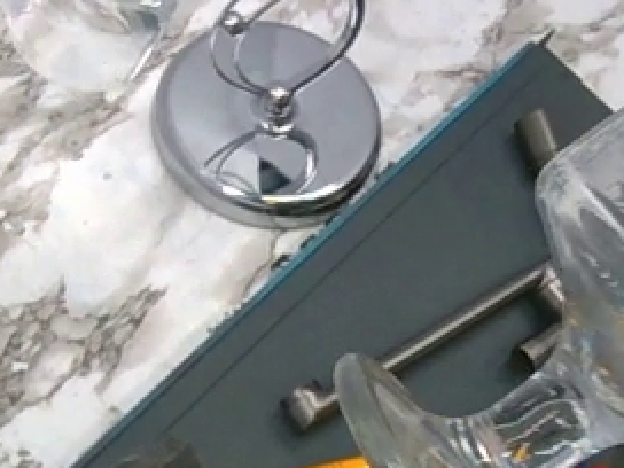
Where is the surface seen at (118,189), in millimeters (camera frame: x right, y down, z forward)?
(-117, -26, 584)

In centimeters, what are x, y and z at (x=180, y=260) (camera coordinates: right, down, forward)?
(-7.9, 1.8, 57.0)

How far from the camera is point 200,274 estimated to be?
1.864ft

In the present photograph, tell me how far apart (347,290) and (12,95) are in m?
0.24

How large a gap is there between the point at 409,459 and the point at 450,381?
39.8cm

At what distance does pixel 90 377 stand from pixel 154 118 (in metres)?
0.17

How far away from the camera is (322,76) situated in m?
0.62

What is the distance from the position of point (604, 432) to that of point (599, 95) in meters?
0.60

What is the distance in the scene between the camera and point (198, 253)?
574 mm

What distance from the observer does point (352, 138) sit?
60.8cm

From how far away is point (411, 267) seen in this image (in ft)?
1.79

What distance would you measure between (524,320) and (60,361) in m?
0.27

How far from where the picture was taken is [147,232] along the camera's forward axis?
575 mm

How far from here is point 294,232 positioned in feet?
1.94

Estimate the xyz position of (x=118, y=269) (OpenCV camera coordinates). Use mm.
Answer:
(-114, 23, 561)

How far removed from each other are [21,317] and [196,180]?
0.13 meters

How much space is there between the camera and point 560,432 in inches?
5.38

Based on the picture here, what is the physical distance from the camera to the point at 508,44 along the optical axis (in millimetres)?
693
